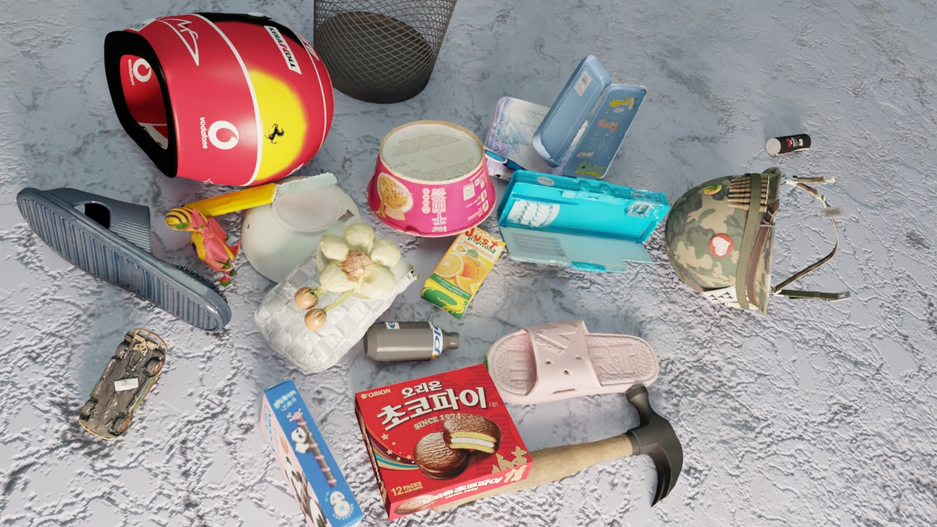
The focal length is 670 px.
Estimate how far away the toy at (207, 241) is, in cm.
77.0
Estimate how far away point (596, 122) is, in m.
0.96
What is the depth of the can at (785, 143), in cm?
121.0
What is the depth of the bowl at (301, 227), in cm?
82.8
